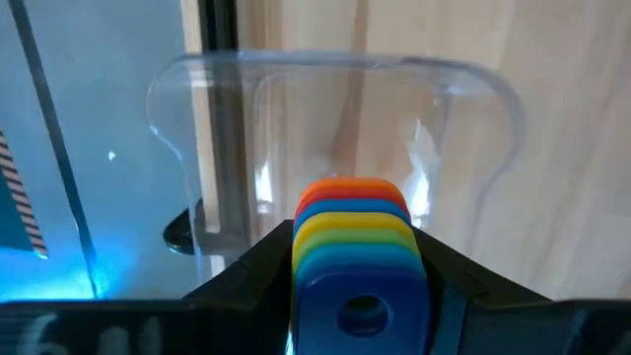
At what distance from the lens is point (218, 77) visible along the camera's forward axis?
0.24 m

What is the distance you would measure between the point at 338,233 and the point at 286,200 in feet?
0.67

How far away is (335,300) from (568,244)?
0.818 ft

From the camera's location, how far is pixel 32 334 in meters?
0.04

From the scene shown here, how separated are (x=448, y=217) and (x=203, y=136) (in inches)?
8.16

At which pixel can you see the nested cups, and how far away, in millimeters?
[360, 295], 74 millimeters

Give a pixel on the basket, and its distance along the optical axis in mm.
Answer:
[335,108], 241 mm

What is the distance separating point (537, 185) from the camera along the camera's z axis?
22.9 centimetres

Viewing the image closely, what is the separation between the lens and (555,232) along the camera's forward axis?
23.8 cm

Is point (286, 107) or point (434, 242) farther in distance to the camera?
point (286, 107)

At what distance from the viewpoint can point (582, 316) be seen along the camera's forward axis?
37mm

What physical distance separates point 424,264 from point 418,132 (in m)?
0.17

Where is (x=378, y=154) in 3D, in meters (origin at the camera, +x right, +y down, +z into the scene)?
(0.047, -0.020, 0.247)

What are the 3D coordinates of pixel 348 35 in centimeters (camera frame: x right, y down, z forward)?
(2.1, -10.0, 22.0)

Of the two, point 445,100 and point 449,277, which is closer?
point 449,277

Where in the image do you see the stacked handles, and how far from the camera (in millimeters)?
(357, 246), 76 millimeters

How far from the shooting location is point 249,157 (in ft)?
0.90

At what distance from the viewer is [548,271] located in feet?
0.82

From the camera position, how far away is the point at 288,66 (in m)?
0.24

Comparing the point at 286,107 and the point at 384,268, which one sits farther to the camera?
the point at 286,107
